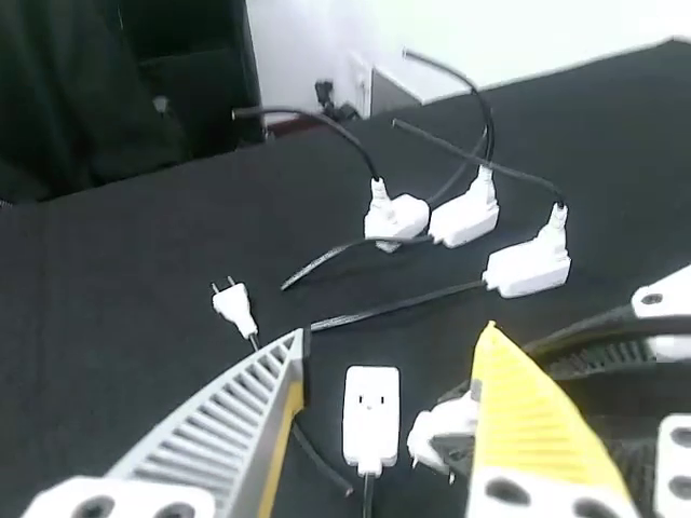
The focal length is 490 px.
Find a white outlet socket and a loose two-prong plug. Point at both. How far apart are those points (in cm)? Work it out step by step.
White outlet socket: at (370, 416), depth ≈ 26.3 cm
Loose two-prong plug: at (232, 305), depth ≈ 33.2 cm
Gap across the image ≈ 10.2 cm
Depth gap = 33.2 - 26.3 = 6.9 cm
Straight-line distance = sqrt(gap across the image^2 + depth gap^2) = sqrt(10.2^2 + 6.9^2) = 12.3 cm
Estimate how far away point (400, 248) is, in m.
0.375
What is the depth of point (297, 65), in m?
1.474
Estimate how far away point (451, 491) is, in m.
0.252
